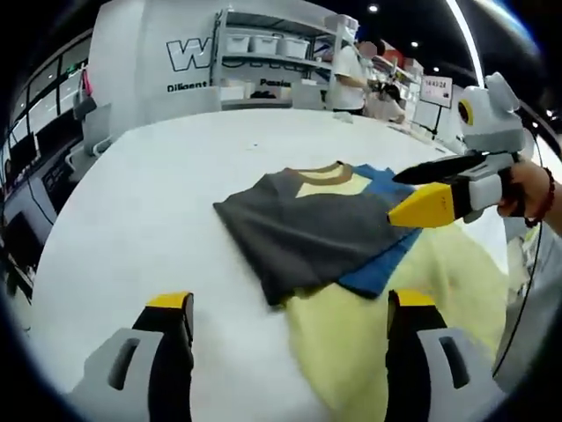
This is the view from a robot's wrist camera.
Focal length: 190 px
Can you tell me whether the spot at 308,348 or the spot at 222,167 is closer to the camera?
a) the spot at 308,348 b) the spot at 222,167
a
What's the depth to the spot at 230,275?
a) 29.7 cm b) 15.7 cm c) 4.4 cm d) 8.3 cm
b
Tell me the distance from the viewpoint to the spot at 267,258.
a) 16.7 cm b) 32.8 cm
a
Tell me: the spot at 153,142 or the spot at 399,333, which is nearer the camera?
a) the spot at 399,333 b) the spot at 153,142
a
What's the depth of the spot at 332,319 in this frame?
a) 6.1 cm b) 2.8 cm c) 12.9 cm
c
